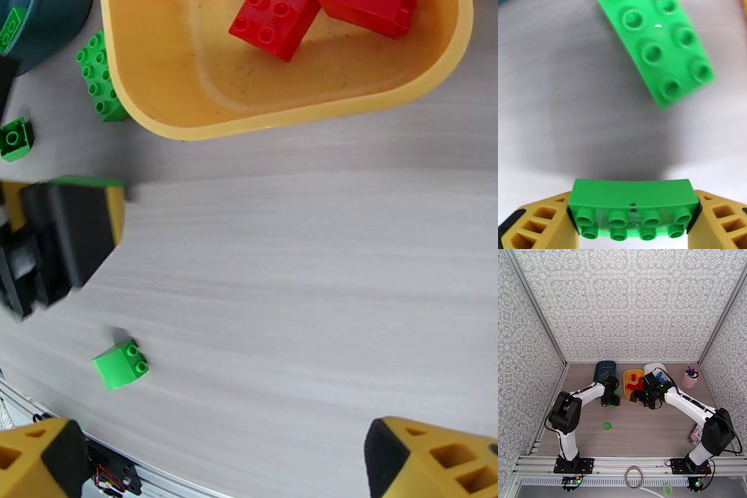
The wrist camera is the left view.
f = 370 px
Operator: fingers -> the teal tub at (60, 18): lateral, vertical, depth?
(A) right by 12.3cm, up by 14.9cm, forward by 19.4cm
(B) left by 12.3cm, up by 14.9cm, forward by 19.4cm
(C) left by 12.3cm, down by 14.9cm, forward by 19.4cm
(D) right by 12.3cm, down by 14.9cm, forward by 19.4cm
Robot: B
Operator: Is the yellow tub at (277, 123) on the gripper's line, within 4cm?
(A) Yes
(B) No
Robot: B
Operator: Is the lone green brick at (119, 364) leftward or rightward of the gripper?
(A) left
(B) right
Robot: A
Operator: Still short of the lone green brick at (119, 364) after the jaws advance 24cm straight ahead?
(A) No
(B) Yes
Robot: A
